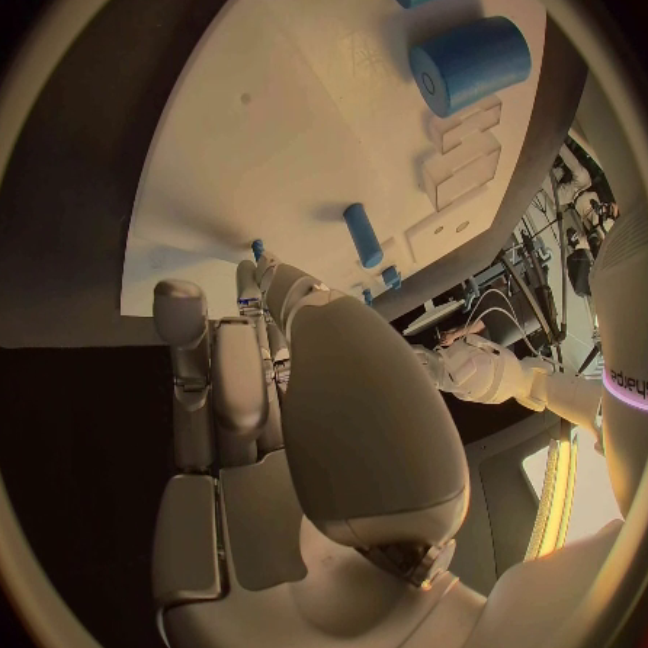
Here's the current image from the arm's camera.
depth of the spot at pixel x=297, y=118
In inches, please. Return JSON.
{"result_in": 3.1}
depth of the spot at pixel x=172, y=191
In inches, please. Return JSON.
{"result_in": 3.1}
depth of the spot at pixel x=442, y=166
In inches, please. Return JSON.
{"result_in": 4.6}
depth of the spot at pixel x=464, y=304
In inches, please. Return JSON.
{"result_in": 54.1}
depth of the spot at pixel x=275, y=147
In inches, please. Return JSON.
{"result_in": 3.5}
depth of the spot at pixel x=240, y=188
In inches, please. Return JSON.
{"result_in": 4.0}
